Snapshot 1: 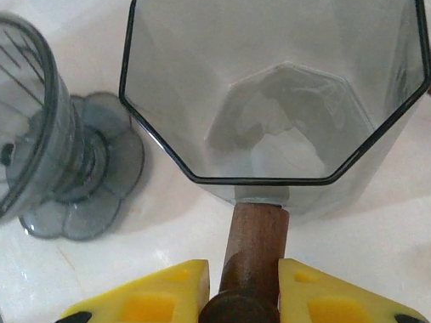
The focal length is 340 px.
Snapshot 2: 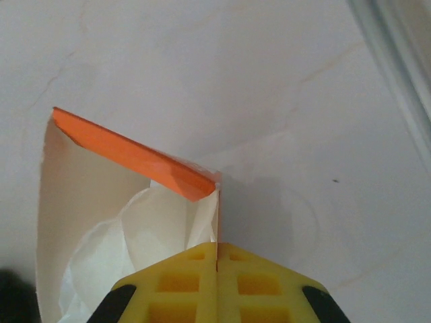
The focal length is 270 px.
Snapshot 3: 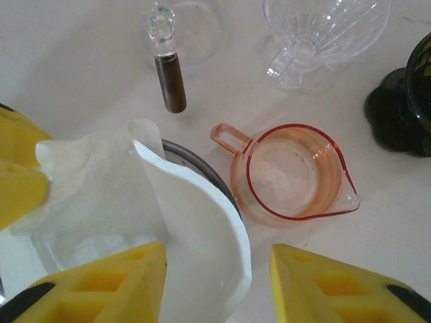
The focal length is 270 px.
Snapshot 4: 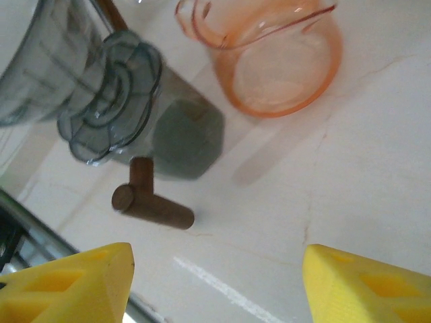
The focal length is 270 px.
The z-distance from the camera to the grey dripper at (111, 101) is 16.9 centimeters.
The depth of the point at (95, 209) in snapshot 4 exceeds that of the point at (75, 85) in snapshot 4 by 17.2 centimeters.
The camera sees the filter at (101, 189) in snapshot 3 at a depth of 12.7 centimeters.
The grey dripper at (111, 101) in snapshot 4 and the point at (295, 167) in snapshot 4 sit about 14.2 centimeters from each other.
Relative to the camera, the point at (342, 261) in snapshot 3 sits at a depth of 27.0 centimeters.
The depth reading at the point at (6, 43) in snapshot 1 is 16.2 centimeters.
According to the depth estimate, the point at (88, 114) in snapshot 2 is 26.0 centimeters from the camera.
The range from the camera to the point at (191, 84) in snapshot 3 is 30.7 centimeters.
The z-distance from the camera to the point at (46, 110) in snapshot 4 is 12.1 centimeters.
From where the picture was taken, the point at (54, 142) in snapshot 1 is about 13.3 centimeters away.
